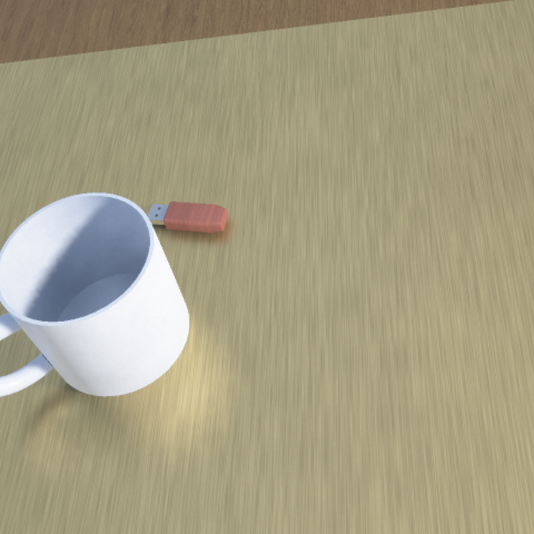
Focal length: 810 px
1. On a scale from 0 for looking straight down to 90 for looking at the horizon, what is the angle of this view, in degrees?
38
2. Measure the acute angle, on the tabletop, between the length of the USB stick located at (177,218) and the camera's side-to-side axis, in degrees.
14
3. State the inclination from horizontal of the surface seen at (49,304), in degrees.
89
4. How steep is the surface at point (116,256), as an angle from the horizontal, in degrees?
89
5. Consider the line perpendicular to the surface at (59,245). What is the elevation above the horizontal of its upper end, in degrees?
1
